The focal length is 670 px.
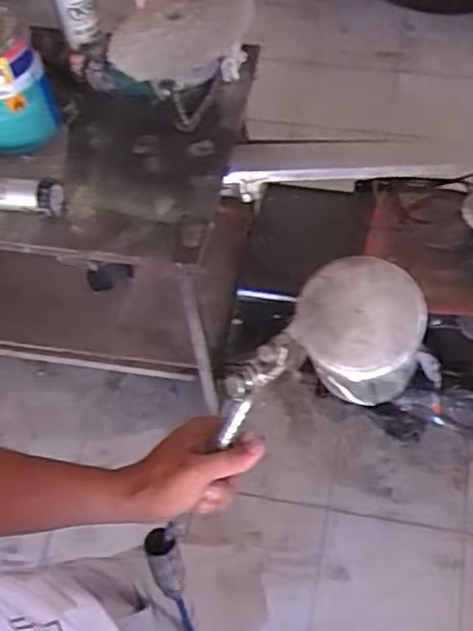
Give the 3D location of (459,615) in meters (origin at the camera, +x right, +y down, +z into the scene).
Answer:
(0.473, 0.635, 1.385)

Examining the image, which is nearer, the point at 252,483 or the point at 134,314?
the point at 252,483

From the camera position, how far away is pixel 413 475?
156.8cm

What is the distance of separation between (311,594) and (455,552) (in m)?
0.335

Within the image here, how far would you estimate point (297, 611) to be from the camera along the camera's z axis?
1422 millimetres

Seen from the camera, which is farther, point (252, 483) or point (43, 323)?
point (43, 323)

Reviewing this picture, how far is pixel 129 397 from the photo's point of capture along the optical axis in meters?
1.758

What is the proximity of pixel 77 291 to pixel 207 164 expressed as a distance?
0.630 meters

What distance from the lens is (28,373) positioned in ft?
5.910

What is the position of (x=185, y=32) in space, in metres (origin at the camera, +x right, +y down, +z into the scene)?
(-0.083, -0.469, 1.131)

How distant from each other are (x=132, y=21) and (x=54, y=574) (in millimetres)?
959

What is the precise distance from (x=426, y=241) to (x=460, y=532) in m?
0.663

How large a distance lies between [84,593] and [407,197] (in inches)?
44.96

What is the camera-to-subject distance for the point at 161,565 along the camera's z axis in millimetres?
606

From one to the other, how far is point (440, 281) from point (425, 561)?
62.1 centimetres

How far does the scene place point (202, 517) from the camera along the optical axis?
155.1 centimetres

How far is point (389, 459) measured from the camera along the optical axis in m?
1.597

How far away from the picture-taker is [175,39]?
1.135 metres

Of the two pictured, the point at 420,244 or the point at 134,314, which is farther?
the point at 134,314

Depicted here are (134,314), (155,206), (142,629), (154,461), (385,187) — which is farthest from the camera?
(134,314)

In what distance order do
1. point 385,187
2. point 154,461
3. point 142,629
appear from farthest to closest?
point 385,187, point 142,629, point 154,461

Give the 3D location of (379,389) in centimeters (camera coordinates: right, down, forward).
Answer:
(9.6, 5.0, 44.7)

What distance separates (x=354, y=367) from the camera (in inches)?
15.80
